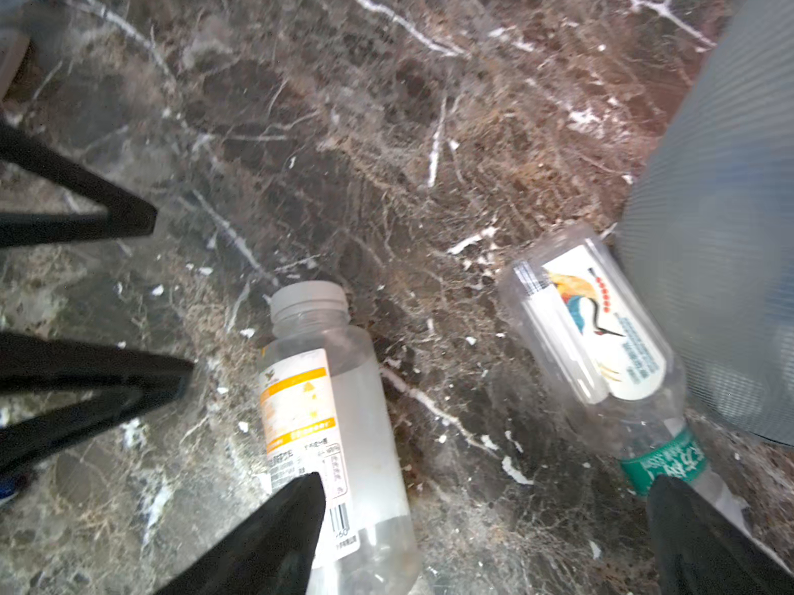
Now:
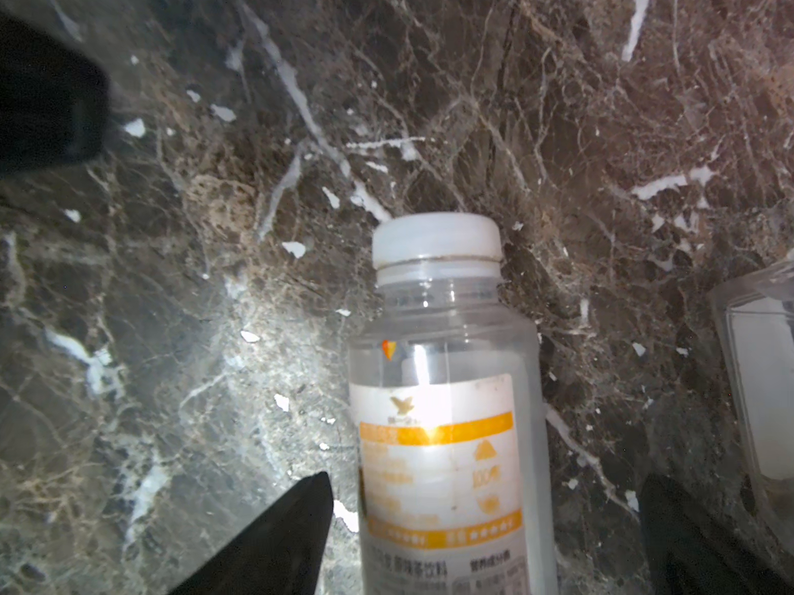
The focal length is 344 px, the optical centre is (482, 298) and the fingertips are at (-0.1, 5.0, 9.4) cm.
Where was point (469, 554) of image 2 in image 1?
[303, 442]
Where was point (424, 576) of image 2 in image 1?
[283, 461]
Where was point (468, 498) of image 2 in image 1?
[300, 413]
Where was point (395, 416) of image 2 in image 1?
[267, 382]
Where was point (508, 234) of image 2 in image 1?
[375, 293]
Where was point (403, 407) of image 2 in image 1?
[270, 376]
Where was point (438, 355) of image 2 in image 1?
[291, 344]
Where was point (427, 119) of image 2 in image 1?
[320, 245]
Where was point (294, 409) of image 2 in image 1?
[251, 429]
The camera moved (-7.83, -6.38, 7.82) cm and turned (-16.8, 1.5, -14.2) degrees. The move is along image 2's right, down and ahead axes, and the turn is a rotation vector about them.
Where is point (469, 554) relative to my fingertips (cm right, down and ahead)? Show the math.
In image 1: (303, 442)
Lens distortion: small
Without the rotation = (303, 442) rotated by (16.8, -1.5, 14.2) degrees = (285, 290)
Parallax in y = 290 - 554 = -264 px
Pixels from centre = 290 - 298 = -8 px
Depth = (focal length · move down - pixels from centre · move ahead) / parallax = (344 · (-6.38) - (-8) · 7.82) / (-264) = (-2194.72 - (-62.56)) / (-264) = -2132.16 / (-264) = 8.1 cm
Right of the camera ≈ -0.3 cm
Down from the camera ≈ 5.6 cm
From the fingertips = (right, down, depth) - fingertips = (-0.3, 5.6, 8.1) - (-0.1, 5.0, 9.4) = (-0.2, 0.6, -1.3) cm
Would closing now pinch that exact spot? yes
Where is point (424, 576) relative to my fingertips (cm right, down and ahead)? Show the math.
In image 1: (283, 461)
Lens distortion: small
Without the rotation = (283, 461) rotated by (16.8, -1.5, 14.2) degrees = (265, 302)
Parallax in y = 302 - 576 = -274 px
Pixels from centre = 302 - 298 = 4 px
Depth = (focal length · move down - pixels from centre · move ahead) / parallax = (344 · (-6.38) - 4 · 7.82) / (-274) = (-2194.72 - 31.28) / (-274) = -2226 / (-274) = 8.1 cm
Right of the camera ≈ -1.4 cm
Down from the camera ≈ 6.1 cm
From the fingertips = (right, down, depth) - fingertips = (-1.4, 6.1, 8.1) - (-0.1, 5.0, 9.4) = (-1.3, 1.1, -1.3) cm
Would closing now pinch that exact spot? yes
